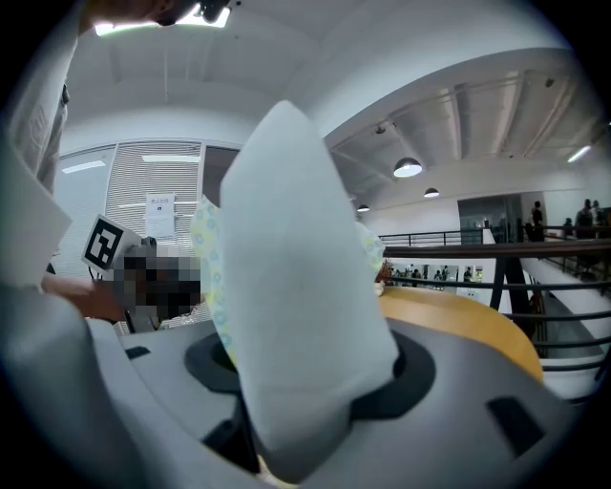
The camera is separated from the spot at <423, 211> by 381 centimeters.
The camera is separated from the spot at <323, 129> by 115 centimeters.
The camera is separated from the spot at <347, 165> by 379 centimeters.
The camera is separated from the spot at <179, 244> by 112 centimeters.
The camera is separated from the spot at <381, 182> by 473 centimeters.
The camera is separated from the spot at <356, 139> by 268 centimeters.
